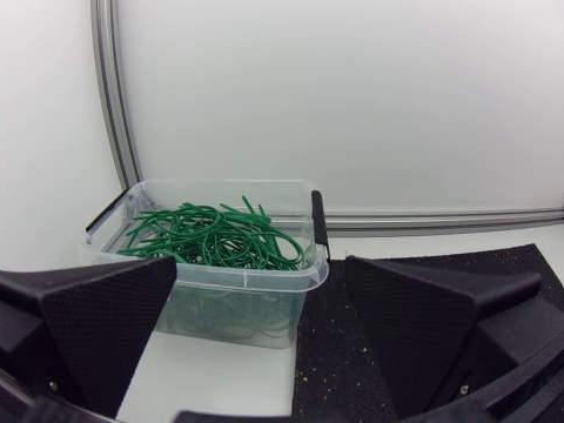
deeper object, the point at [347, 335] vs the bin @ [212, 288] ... the point at [347, 335]
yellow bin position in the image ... not in frame
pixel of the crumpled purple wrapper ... crumpled purple wrapper not found
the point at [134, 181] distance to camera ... 52 centimeters
